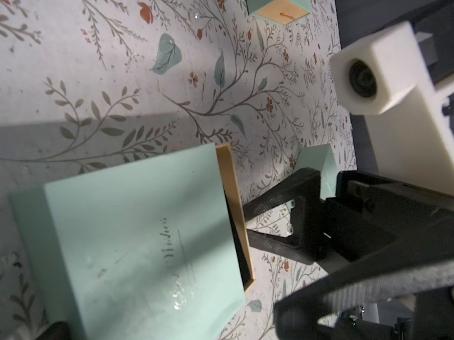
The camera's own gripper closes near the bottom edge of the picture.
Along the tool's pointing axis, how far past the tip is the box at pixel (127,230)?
1.8 centimetres from the fingertips.
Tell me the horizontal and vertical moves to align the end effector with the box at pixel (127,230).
Go 2.7 centimetres left and 2.9 centimetres up.
